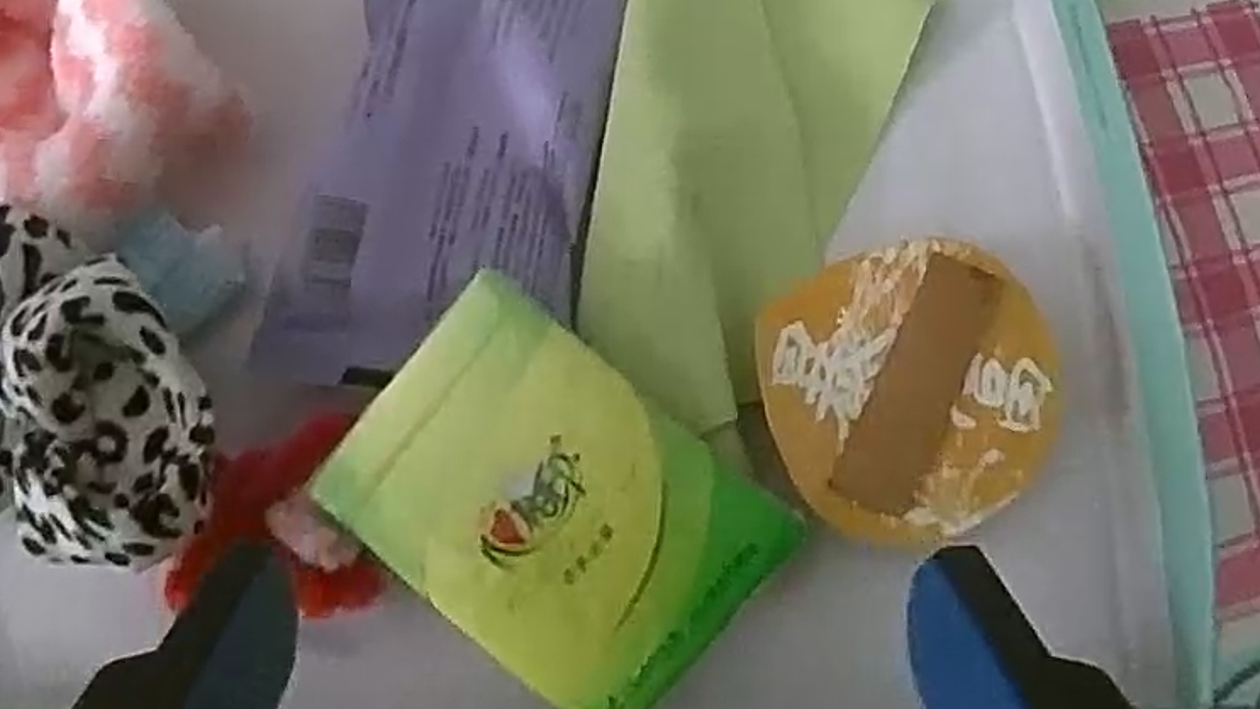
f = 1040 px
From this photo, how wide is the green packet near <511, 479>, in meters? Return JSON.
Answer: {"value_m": 0.062}
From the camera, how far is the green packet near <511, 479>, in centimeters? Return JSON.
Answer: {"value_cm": 15.2}
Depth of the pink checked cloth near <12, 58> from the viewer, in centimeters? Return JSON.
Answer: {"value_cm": 21.6}
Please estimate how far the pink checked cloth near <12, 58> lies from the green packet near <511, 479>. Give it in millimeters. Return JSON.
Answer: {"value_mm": 162}
